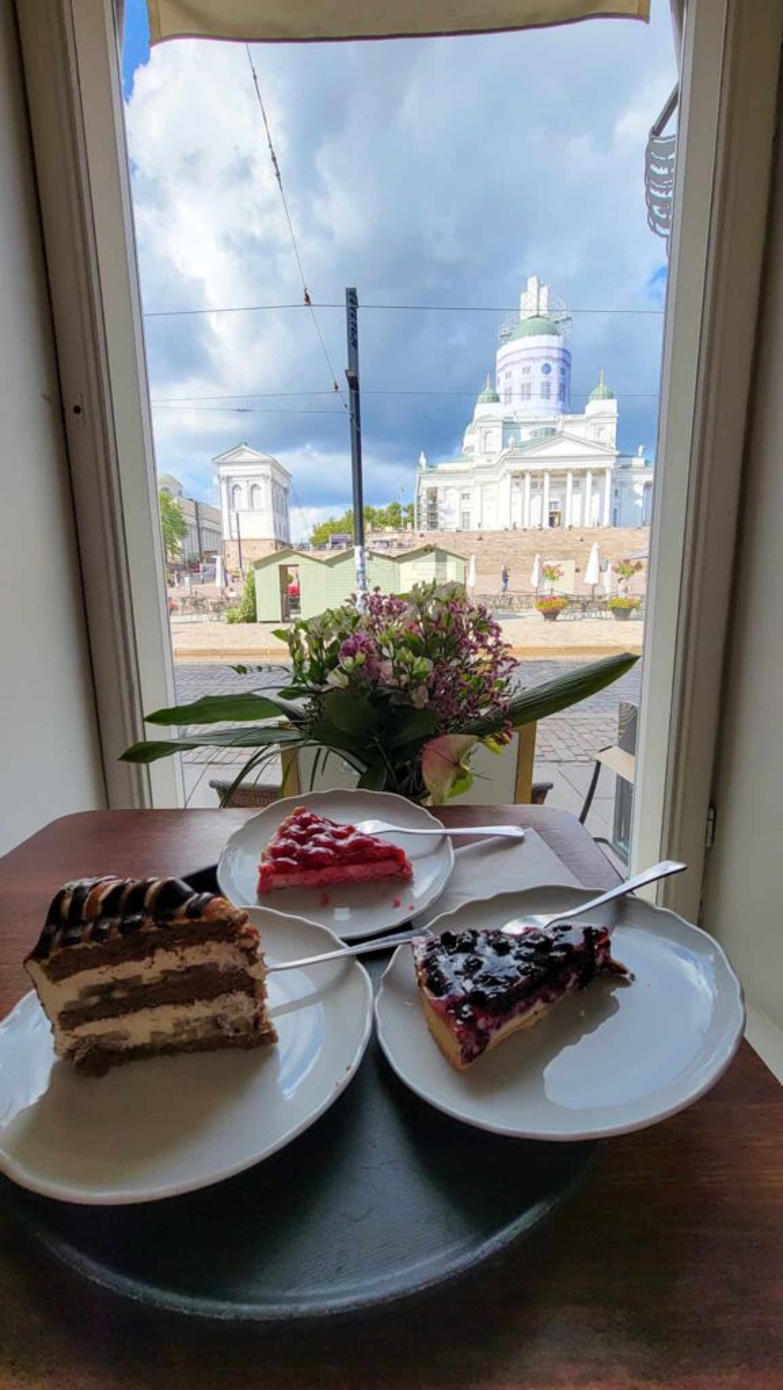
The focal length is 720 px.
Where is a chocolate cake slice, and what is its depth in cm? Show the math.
Position in the image: (148, 973)
Edge pixels: (29, 960), (265, 987)
Size in pixels = sqrt((265 - 29)^2 + (987 - 960)^2) = 238 px
True size: about 12.0 cm
Depth = focal length * true size / size in pixels = 720 * 12.0 / 238 = 36.3 cm
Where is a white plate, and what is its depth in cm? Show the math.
Position in the image: (584, 1030)
Edge pixels: (390, 1060), (740, 1005)
Size in pixels = sqrt((740 - 390)^2 + (1060 - 1005)^2) = 354 px
True size: about 17.8 cm
Depth = focal length * true size / size in pixels = 720 * 17.8 / 354 = 36.2 cm
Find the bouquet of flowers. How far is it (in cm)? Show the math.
Position in the image: (386, 692)
Edge pixels: (122, 755), (635, 659)
Size in pixels = sqrt((635 - 122)^2 + (755 - 659)^2) = 522 px
True size: about 46.2 cm
Depth = focal length * true size / size in pixels = 720 * 46.2 / 522 = 63.7 cm
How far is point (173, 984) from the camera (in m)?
0.365
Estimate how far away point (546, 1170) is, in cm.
31.7
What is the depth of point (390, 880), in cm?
53.0
